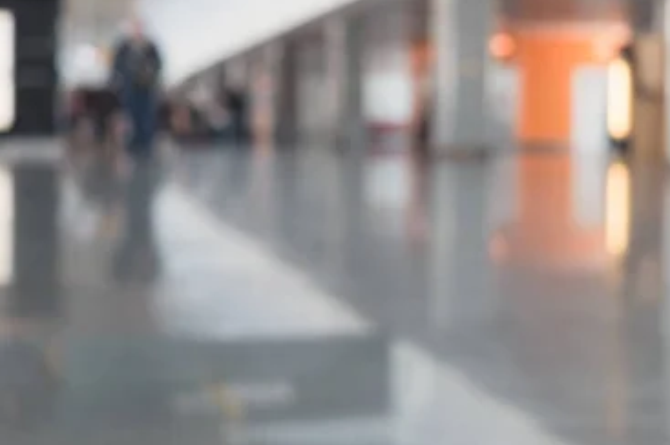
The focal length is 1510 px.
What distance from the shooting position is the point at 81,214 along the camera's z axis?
40.3 ft

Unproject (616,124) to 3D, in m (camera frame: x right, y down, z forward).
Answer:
(7.42, -2.57, 39.70)

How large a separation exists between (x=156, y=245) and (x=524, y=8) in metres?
33.8

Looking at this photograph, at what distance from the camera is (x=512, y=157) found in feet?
117

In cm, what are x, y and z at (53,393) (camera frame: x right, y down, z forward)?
(-82, 50, 445)

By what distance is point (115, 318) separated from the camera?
6.00m

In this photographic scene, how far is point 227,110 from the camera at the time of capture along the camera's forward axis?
52.8m

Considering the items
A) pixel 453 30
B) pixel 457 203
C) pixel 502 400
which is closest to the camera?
pixel 502 400

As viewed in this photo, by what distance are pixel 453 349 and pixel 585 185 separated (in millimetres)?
15232

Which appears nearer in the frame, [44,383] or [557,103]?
[44,383]

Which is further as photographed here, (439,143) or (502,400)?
(439,143)

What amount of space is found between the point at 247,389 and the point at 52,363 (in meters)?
0.81

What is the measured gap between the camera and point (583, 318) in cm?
619

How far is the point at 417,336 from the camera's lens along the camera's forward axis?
557 cm

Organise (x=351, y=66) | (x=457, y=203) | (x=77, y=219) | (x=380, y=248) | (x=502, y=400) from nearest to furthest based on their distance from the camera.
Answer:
(x=502, y=400) < (x=380, y=248) < (x=77, y=219) < (x=457, y=203) < (x=351, y=66)

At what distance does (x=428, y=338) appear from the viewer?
5.54 metres

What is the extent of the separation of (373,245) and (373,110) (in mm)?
61700

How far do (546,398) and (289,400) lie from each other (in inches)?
29.7

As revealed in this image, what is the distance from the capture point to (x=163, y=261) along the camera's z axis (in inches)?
327

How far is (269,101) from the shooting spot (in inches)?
2396

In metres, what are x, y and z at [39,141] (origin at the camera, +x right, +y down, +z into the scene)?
(-6.05, -1.66, 31.07)

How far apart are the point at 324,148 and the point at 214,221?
29.8m

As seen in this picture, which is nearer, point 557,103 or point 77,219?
point 77,219
